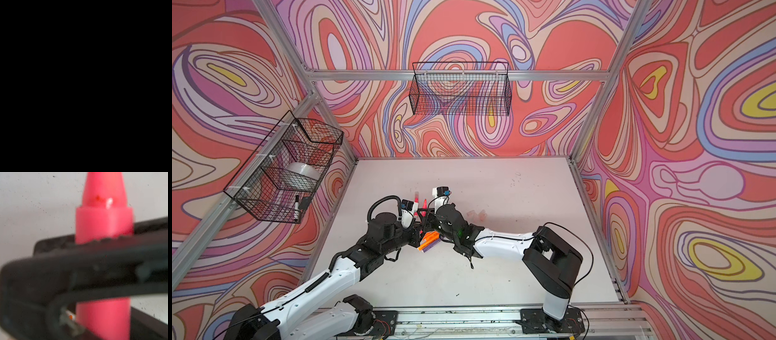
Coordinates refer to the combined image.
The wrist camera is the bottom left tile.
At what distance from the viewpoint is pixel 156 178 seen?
0.437 metres

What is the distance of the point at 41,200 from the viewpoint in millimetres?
310

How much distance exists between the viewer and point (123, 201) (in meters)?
0.056

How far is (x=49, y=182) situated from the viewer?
0.331m

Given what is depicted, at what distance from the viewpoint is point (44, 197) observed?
0.314 m

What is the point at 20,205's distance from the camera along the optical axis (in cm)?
29.5

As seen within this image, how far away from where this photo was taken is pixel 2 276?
0.151 ft

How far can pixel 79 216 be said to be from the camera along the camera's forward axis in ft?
0.186

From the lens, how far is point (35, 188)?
0.318 m
